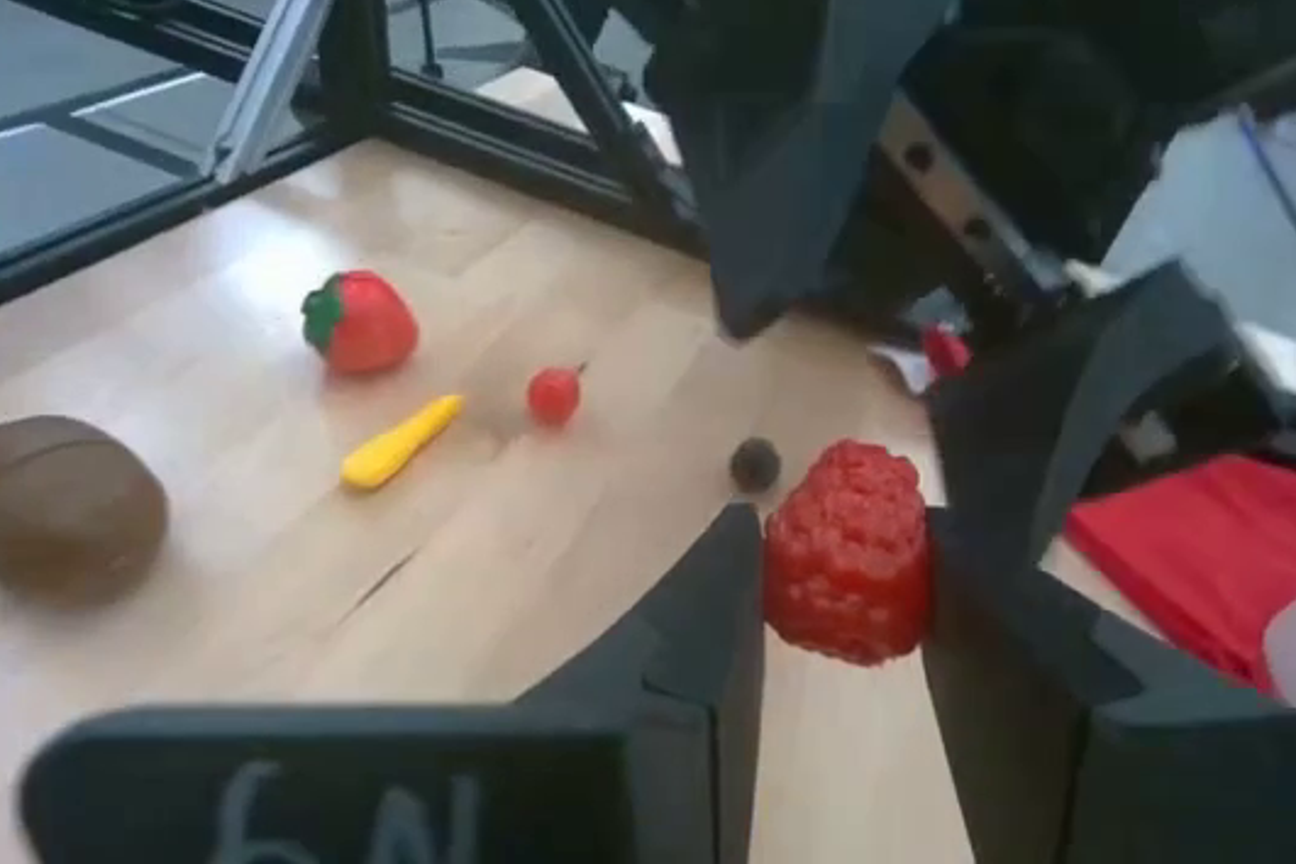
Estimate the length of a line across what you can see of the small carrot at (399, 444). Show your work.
Actual span: about 6.5 cm
Opposite edges: (345, 485), (462, 397)
Span in pixels = sqrt((462 - 345)^2 + (485 - 397)^2) = 146 px
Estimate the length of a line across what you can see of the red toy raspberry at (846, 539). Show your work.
Actual span: about 2.9 cm
Opposite edges: (846, 440), (846, 660)
Span in pixels = 660 - 440 = 220 px
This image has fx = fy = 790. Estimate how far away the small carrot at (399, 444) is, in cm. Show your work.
Depth = focal length * actual span / span in pixels = 790 * 6.5 / 146 = 35.2 cm
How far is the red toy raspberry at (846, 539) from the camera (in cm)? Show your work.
Depth = focal length * actual span / span in pixels = 790 * 2.9 / 220 = 10.4 cm
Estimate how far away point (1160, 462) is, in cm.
19.0
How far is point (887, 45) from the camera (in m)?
0.123
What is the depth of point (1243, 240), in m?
2.919
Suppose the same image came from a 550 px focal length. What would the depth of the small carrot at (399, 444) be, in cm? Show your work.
Depth = focal length * actual span / span in pixels = 550 * 6.5 / 146 = 24.5 cm
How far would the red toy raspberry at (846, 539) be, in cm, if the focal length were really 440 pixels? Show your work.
Depth = focal length * actual span / span in pixels = 440 * 2.9 / 220 = 5.8 cm
